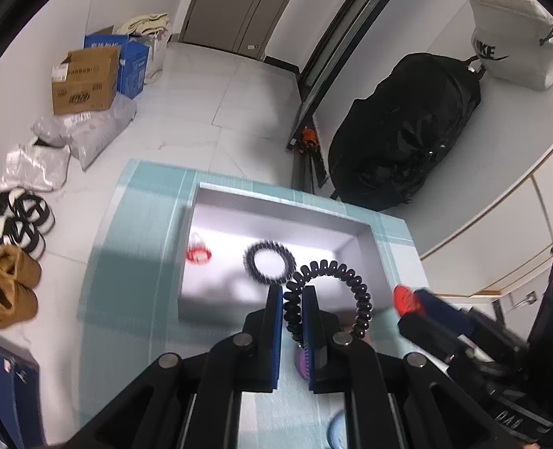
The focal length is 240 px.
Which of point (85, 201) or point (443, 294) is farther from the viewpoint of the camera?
point (443, 294)

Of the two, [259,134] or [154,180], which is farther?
[259,134]

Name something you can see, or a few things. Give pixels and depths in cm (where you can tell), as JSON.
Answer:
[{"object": "grey open box", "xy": [274, 203], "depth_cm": 21.5}, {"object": "black backpack", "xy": [403, 133], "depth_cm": 41.4}, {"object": "black spiral hair tie", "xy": [338, 281]}]

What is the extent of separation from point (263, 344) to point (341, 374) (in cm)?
2.9

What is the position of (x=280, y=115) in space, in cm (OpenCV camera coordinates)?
(2.1, -67.1, 136.9)

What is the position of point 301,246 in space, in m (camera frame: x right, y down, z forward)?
(0.028, 0.025, 0.269)

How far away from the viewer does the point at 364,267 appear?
23.9cm

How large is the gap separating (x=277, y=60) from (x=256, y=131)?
4.642ft

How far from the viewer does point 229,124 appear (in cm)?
111.5

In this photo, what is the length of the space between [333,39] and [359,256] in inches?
76.92

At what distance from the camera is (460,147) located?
405 mm

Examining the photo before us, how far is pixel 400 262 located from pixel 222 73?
1.761 meters

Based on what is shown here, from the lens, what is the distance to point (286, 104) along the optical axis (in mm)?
1497

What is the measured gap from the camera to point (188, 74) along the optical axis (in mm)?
1321

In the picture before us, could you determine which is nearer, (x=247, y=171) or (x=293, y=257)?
(x=293, y=257)

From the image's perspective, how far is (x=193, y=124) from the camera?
1013mm

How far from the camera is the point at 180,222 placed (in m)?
0.232

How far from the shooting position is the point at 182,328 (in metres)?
0.174
